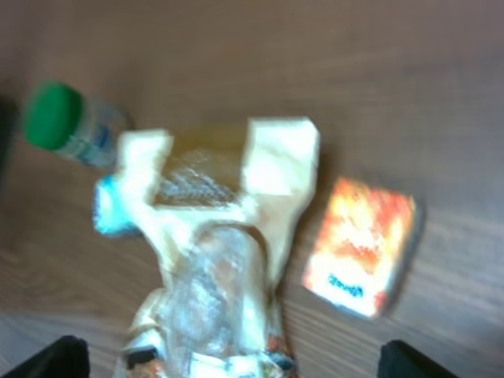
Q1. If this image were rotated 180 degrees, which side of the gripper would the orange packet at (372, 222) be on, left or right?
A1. left

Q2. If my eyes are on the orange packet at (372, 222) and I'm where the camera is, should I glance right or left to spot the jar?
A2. left

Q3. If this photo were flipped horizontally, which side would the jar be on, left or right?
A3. right

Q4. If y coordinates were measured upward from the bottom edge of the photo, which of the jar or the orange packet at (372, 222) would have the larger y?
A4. the jar

